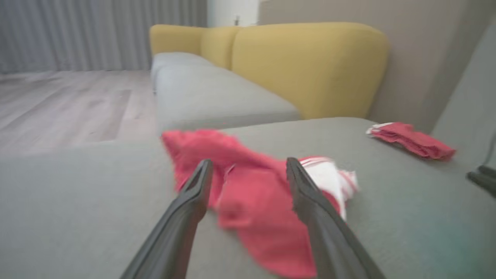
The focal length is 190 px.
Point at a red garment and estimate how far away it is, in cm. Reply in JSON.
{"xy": [250, 200], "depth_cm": 19.2}
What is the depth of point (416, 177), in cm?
36.2
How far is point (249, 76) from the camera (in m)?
1.36
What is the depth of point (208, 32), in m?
2.19
